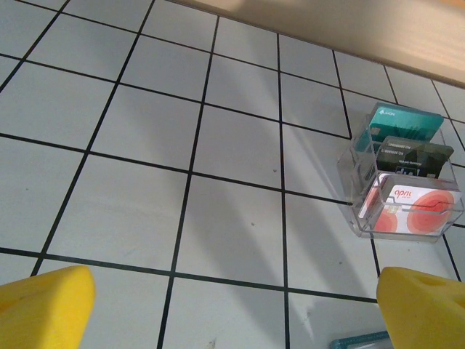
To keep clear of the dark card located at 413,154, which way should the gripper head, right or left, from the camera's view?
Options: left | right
left
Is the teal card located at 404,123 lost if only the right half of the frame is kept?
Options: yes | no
no
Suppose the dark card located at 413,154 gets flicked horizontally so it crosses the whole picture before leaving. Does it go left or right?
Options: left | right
left
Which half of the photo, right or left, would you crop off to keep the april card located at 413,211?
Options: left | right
left
